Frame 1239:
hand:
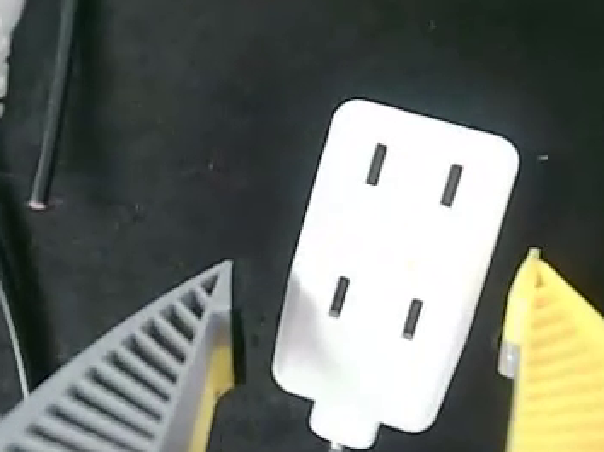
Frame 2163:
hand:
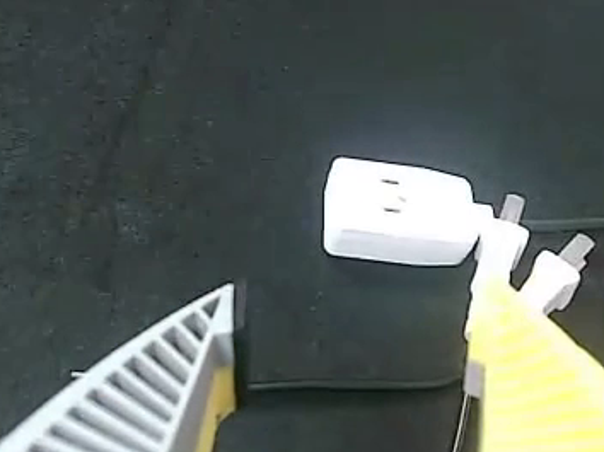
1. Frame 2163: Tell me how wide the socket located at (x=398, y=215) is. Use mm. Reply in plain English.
Something like 33 mm.
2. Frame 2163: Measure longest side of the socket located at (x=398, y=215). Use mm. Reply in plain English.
Roughly 53 mm at its longest.
